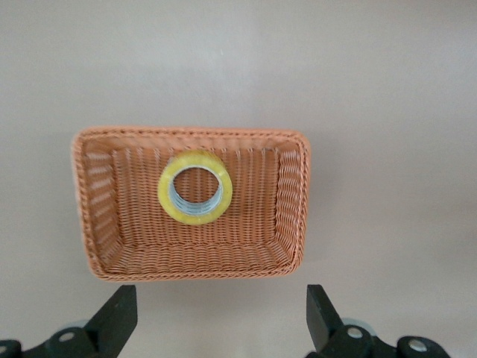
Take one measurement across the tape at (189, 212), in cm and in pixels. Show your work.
Physical size ≈ 11.0 cm
Edge pixels: (158, 187), (232, 187)
Size in pixels = 232 - 158 = 74 px
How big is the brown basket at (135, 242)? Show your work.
Physical size ≈ 34.3 cm
Edge pixels: (78, 203), (306, 203)
Size in pixels = 306 - 78 = 228 px
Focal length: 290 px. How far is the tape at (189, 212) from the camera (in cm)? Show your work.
Depth = focal length · physical size / size in pixels = 290 · 11.0 / 74 = 43.1 cm
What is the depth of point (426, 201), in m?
0.549
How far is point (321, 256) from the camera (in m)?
0.554
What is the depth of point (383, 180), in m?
0.528
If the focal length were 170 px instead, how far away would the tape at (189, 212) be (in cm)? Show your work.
Depth = focal length · physical size / size in pixels = 170 · 11.0 / 74 = 25.3 cm
